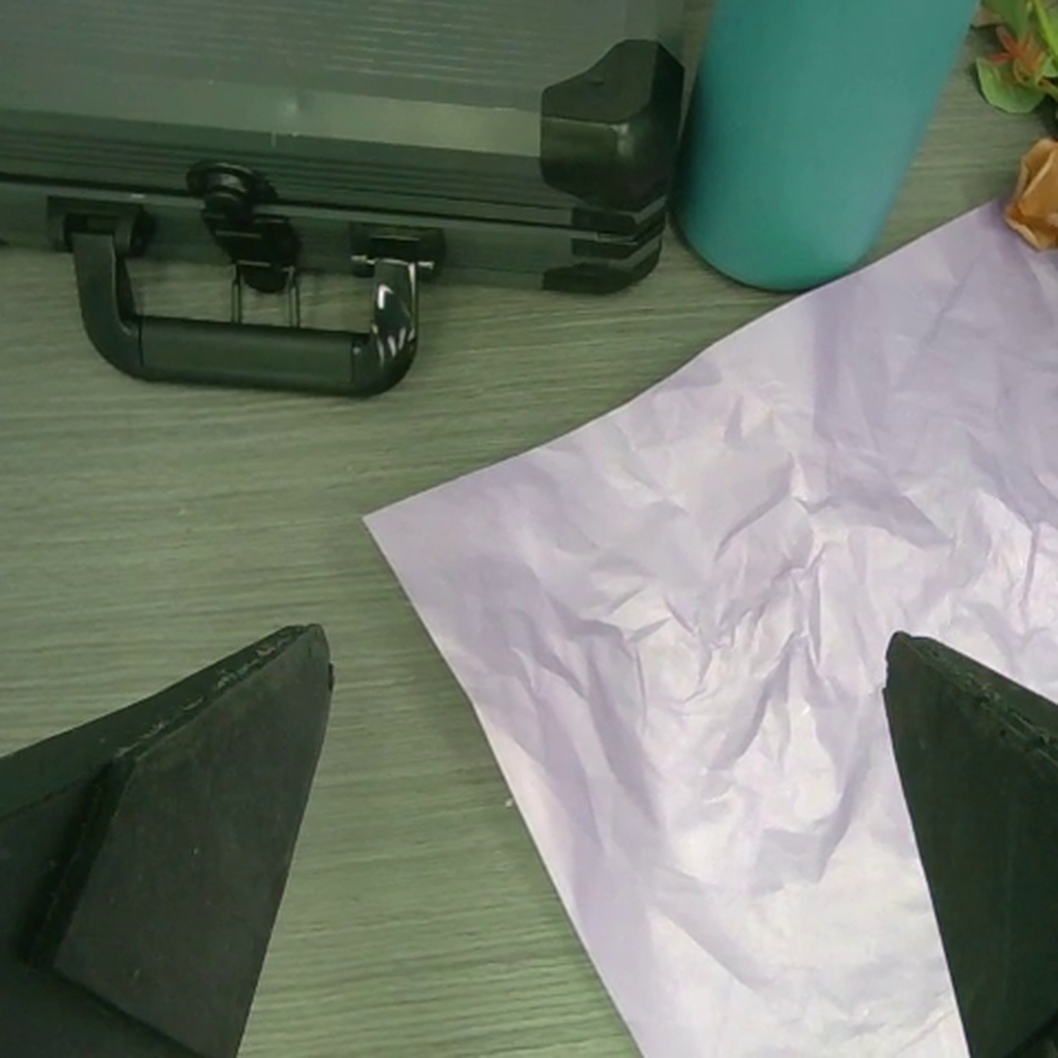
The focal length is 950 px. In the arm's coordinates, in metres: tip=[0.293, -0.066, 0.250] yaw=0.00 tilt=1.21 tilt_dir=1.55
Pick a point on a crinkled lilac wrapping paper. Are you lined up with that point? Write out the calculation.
Crinkled lilac wrapping paper: at (871, 479)
Spot straight below the gripper: (581, 774)
Error right in the image: about 0.119 m
Error up in the image: about 0.121 m
Image right, in the arm's axes = (cos(yaw), sin(yaw)) = (cos(0.00), sin(0.00)) = (1.000, 0.000)
Image up, in the arm's axes = (-sin(yaw), cos(yaw)) = (0.000, 1.000)
Move = error right * image right + error up * image up = 0.119 * (1.000, 0.000) + 0.121 * (0.000, 1.000) = (0.119, 0.121) m
Goal = tip + move = (0.293, -0.066) + (0.119, 0.121) = (0.412, 0.055) m
Distance to move = sqrt(0.119^2 + 0.121^2) = 0.170 m
Lined up (within 0.02 m)? 0.170 >= 0.02, so no
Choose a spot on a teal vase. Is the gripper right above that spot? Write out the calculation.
Teal vase: at (825, 71)
Spot straight below the gripper: (581, 774)
Error right in the image: about 0.077 m
Error up in the image: about 0.221 m
Image right, in the arm's axes = (cos(yaw), sin(yaw)) = (cos(0.00), sin(0.00)) = (1.000, 0.000)
Image up, in the arm's axes = (-sin(yaw), cos(yaw)) = (0.000, 1.000)
Move = error right * image right + error up * image up = 0.077 * (1.000, 0.000) + 0.221 * (0.000, 1.000) = (0.077, 0.221) m
Goal = tip + move = (0.293, -0.066) + (0.077, 0.221) = (0.370, 0.155) m
Distance to move = sqrt(0.077^2 + 0.221^2) = 0.234 m
Lined up (within 0.02 m)? 0.234 >= 0.02, so no
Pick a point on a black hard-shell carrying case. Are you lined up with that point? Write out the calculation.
Black hard-shell carrying case: at (404, 142)
Spot straight below the gripper: (581, 774)
Error right in the image: about -0.067 m
Error up in the image: about 0.210 m
Image right, in the arm's axes = (cos(yaw), sin(yaw)) = (cos(0.00), sin(0.00)) = (1.000, 0.000)
Image up, in the arm's axes = (-sin(yaw), cos(yaw)) = (0.000, 1.000)
Move = error right * image right + error up * image up = -0.067 * (1.000, 0.000) + 0.210 * (0.000, 1.000) = (-0.067, 0.210) m
Goal = tip + move = (0.293, -0.066) + (-0.067, 0.210) = (0.226, 0.144) m
Distance to move = sqrt((-0.067)^2 + 0.210^2) = 0.220 m
Lined up (within 0.02 m)? 0.220 >= 0.02, so no
